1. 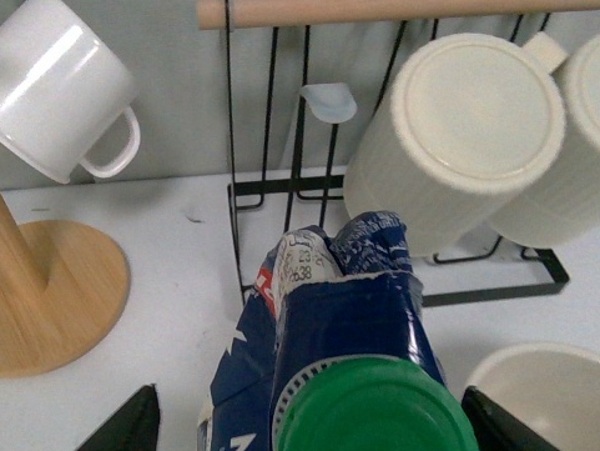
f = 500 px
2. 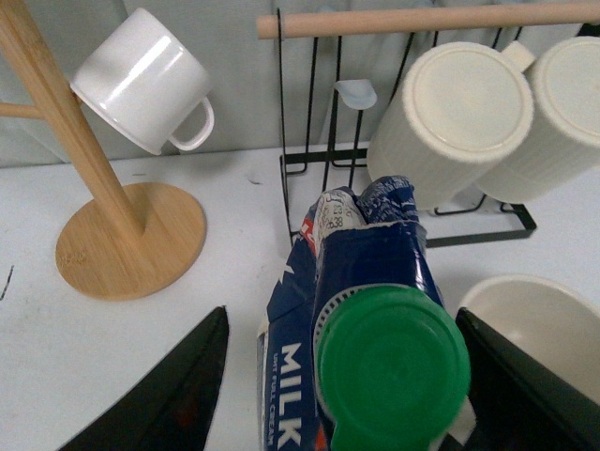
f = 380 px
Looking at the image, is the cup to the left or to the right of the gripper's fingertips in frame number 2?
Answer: left
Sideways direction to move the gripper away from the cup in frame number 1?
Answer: right
